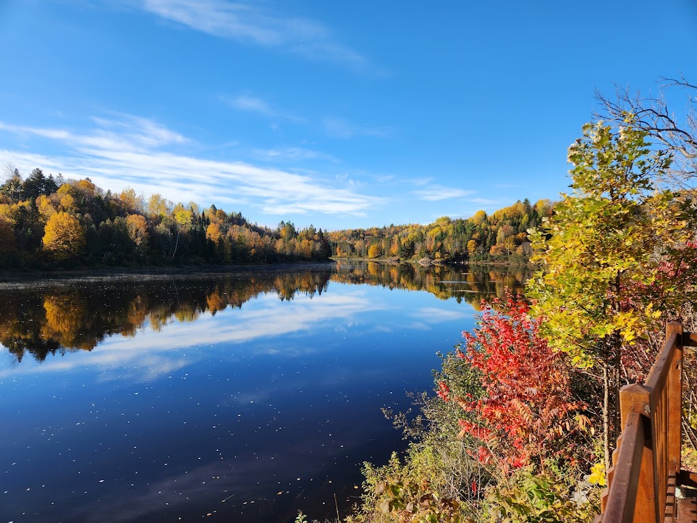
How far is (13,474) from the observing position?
9.61m

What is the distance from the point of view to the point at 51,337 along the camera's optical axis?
77.1ft

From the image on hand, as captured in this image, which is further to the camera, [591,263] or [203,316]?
[203,316]

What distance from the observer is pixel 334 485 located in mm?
9445

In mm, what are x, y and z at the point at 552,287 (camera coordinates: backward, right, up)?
(-5918, 3273, -421)

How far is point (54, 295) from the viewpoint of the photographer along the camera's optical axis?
128ft

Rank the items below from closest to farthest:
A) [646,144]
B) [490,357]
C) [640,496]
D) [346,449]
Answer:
1. [640,496]
2. [646,144]
3. [490,357]
4. [346,449]

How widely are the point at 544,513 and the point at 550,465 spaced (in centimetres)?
399

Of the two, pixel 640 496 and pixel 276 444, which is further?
pixel 276 444

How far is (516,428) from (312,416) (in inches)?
318

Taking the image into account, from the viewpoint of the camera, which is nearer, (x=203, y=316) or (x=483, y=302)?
(x=483, y=302)

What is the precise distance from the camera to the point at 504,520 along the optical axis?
3.56 meters

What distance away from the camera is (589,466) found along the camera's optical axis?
743cm

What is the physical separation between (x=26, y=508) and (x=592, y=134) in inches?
532

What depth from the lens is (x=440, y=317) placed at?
30734mm

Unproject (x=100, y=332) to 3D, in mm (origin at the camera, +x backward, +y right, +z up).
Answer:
(-25109, -16900, -4845)

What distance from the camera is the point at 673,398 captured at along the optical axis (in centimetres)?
302

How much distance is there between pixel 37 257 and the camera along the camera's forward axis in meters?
63.7

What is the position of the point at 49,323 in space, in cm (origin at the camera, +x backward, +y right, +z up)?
(-2684, -2178, -449)

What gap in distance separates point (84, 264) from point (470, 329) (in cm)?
7446

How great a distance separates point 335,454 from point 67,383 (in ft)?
42.4

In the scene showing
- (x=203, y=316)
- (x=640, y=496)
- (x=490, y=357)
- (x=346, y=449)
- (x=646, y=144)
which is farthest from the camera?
(x=203, y=316)

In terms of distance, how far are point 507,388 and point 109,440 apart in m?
11.7
